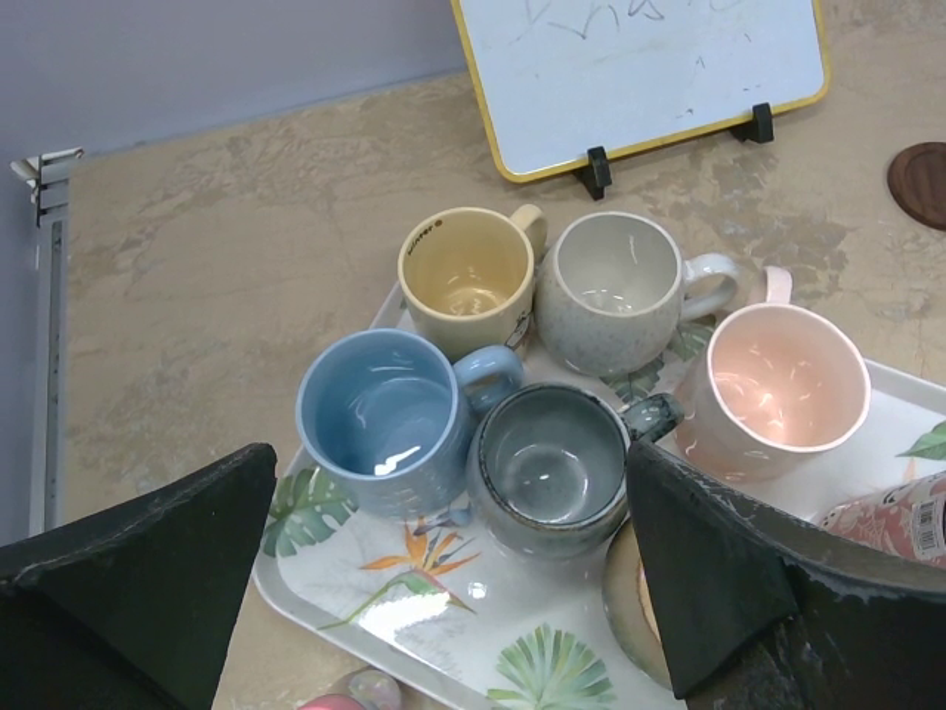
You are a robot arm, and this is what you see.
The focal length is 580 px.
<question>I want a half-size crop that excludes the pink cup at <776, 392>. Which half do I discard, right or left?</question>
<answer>right</answer>
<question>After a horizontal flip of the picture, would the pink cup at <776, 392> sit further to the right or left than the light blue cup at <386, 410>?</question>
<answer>left</answer>
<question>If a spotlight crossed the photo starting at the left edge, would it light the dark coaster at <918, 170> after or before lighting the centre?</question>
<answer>after</answer>
